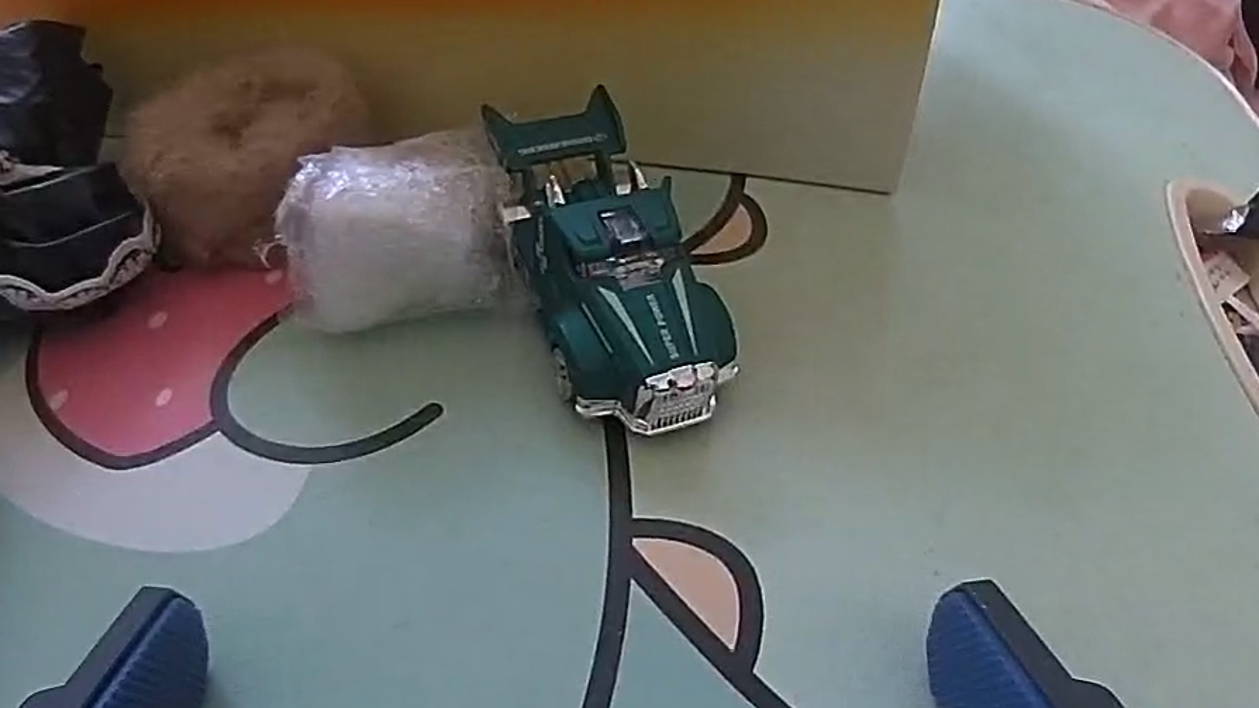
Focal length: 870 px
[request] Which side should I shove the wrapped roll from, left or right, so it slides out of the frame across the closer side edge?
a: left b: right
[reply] b
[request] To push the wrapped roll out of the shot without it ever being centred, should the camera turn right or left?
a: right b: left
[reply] a
